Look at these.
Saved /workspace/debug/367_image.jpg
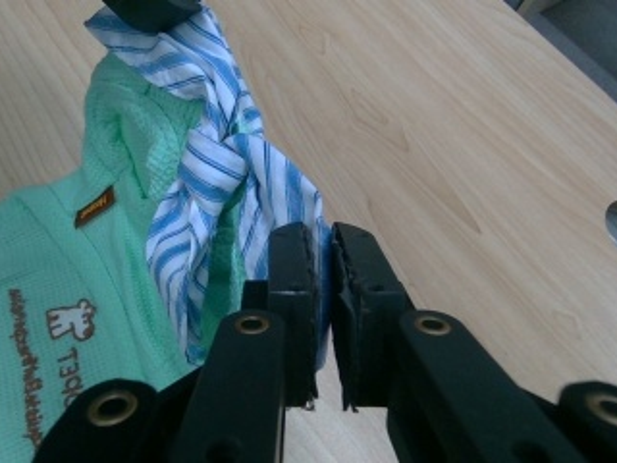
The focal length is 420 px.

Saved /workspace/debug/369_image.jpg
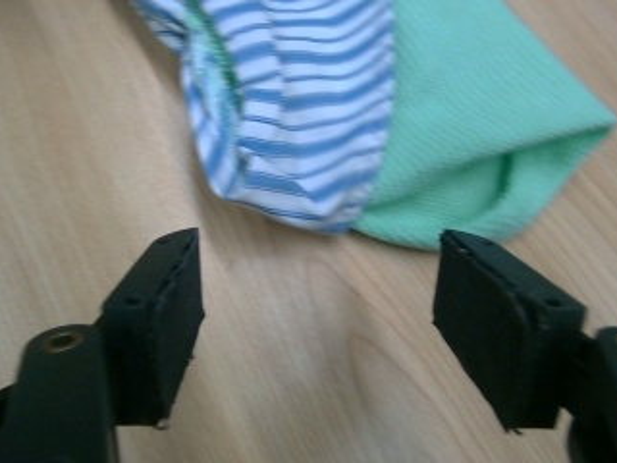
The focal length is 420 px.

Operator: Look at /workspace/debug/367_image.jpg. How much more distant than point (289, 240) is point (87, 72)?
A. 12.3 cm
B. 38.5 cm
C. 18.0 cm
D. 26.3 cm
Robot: C
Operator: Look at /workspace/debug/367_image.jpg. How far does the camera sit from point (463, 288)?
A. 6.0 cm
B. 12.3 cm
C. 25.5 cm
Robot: C
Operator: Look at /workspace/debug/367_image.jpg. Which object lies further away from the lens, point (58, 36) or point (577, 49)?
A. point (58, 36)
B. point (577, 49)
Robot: B
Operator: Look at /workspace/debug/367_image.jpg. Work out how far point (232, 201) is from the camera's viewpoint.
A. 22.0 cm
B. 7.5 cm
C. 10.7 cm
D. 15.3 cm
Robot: C
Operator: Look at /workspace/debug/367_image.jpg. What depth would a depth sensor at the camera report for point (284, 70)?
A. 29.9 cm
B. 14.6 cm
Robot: A
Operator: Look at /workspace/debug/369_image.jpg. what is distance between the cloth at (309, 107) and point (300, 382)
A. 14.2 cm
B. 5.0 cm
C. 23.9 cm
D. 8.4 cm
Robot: D
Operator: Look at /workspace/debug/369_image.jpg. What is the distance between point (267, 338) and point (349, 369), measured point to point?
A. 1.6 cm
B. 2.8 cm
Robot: B
